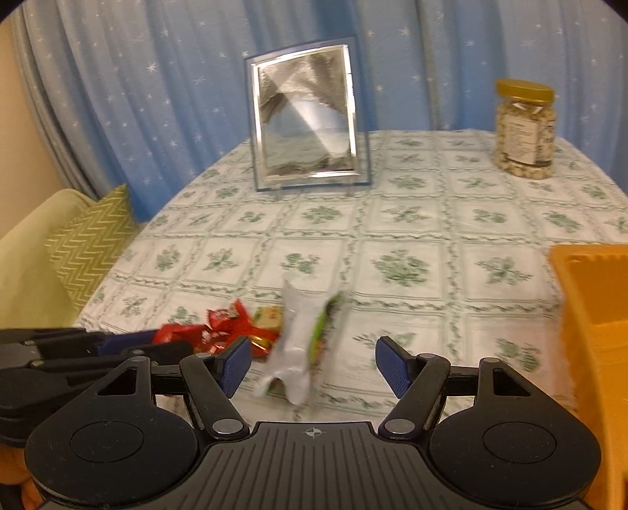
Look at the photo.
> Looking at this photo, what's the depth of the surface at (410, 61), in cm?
46.4
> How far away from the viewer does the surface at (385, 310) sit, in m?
0.234
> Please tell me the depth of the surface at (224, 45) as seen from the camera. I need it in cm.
55.0
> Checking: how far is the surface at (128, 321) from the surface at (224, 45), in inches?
26.5
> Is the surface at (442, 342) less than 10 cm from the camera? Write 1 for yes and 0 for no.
0
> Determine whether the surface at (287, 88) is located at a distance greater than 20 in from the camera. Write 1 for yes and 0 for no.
0
